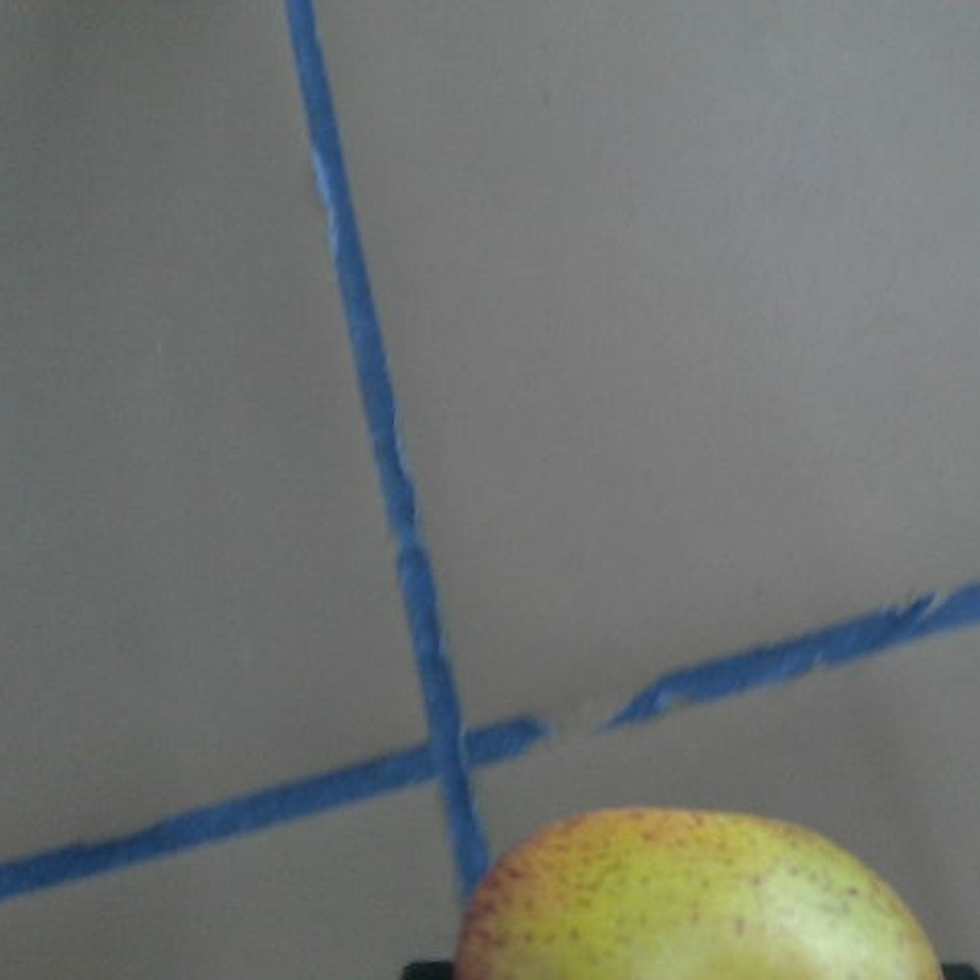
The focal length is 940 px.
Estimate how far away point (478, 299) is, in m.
0.294
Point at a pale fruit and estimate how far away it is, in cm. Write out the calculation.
Pixel: (646, 893)
Edge pixels: (474, 894), (895, 894)
Apparent size = 895 − 474 = 421 px
Actual size ≈ 6.4 cm
Distance from the camera = focal length × actual size / apparent size = 940 × 6.4 / 421 = 14.3 cm
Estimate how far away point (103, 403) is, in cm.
30.6
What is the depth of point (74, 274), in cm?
32.1
